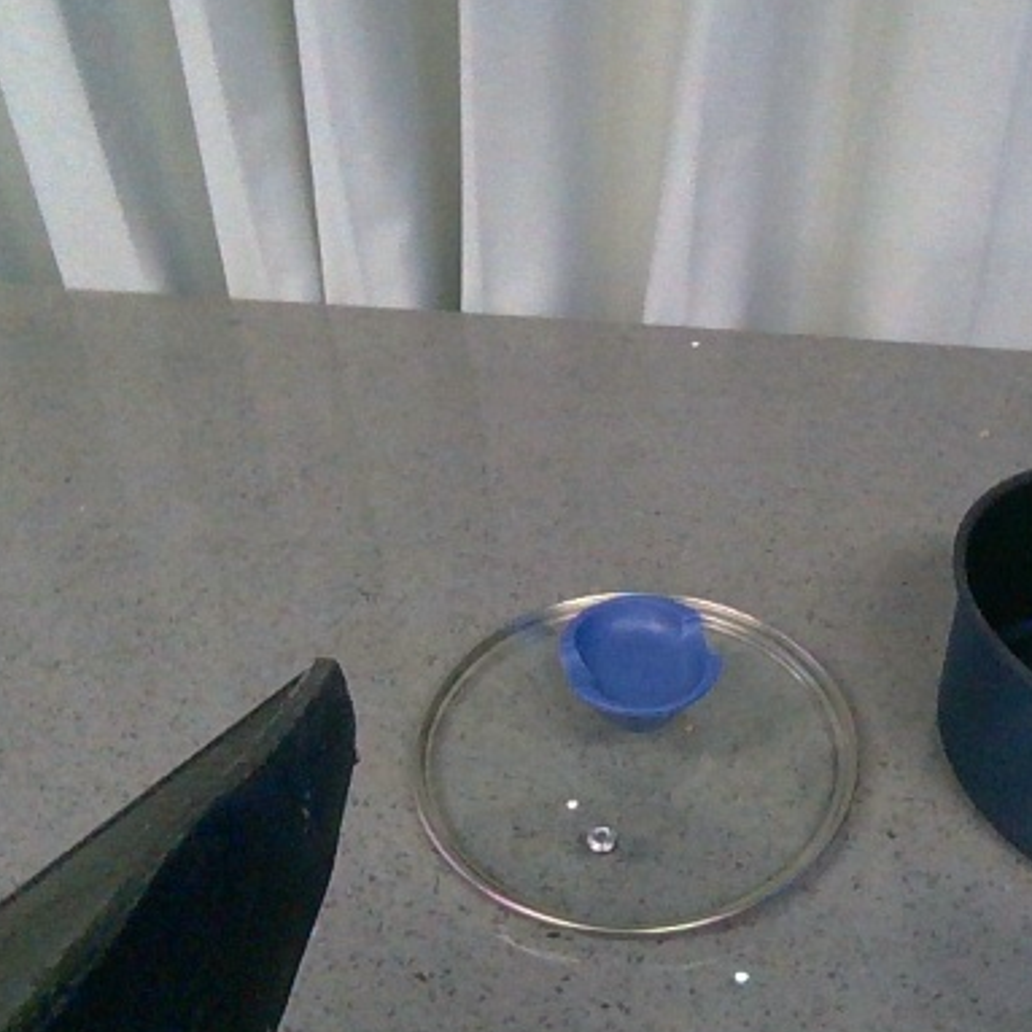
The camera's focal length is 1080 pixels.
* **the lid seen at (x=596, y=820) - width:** 117 millimetres
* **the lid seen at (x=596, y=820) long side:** 167 millimetres
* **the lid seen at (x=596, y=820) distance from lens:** 388 millimetres
